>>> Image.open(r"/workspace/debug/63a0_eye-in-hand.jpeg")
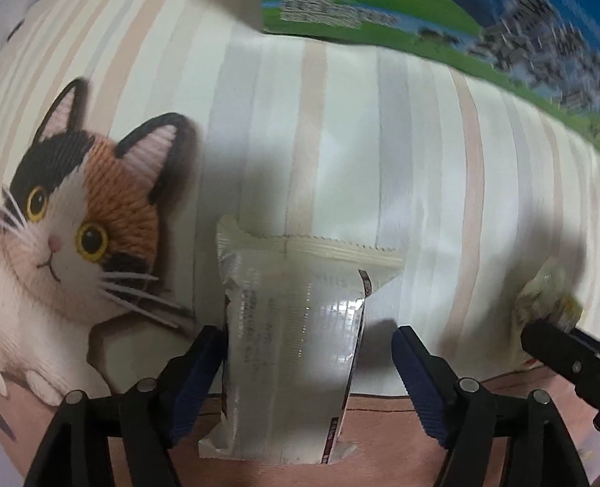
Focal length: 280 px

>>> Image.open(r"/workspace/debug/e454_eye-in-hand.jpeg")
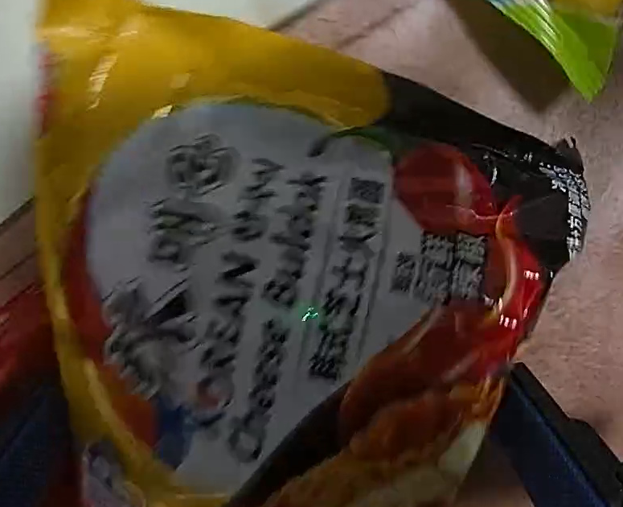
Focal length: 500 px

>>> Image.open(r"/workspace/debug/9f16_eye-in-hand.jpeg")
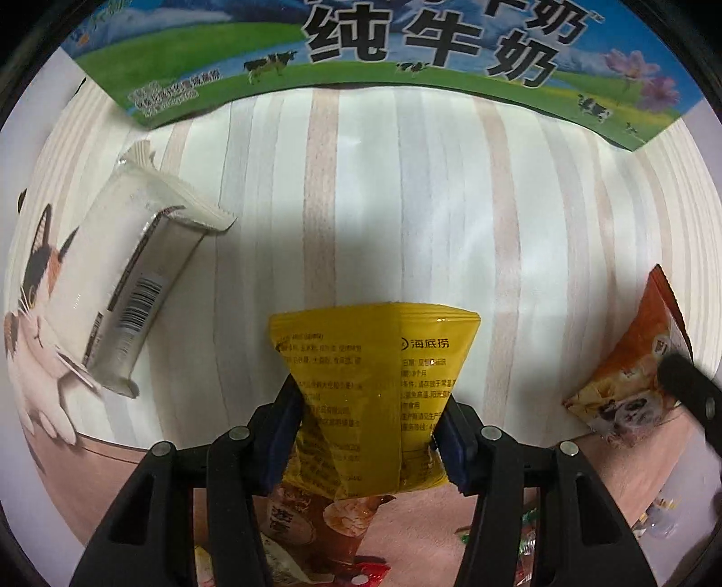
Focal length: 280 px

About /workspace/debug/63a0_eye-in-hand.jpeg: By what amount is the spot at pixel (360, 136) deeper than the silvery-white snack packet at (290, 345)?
2.2 cm.
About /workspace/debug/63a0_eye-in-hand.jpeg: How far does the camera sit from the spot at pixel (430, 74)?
10.5 cm.
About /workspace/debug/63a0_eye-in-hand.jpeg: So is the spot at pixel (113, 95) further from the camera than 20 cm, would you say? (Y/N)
N.
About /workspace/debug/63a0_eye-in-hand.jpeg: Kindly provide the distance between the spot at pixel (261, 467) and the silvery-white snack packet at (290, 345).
9.2 cm.
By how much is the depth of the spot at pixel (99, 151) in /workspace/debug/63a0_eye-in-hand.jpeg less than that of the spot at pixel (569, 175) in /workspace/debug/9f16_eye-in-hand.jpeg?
2.8 cm.
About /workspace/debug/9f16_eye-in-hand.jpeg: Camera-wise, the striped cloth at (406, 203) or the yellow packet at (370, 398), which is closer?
The yellow packet.
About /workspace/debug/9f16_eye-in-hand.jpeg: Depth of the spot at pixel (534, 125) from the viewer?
11.5 cm.
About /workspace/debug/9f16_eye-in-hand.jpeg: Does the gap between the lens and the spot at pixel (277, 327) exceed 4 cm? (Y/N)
Y.
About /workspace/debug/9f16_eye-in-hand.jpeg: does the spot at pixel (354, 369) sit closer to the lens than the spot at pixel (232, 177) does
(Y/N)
Y.
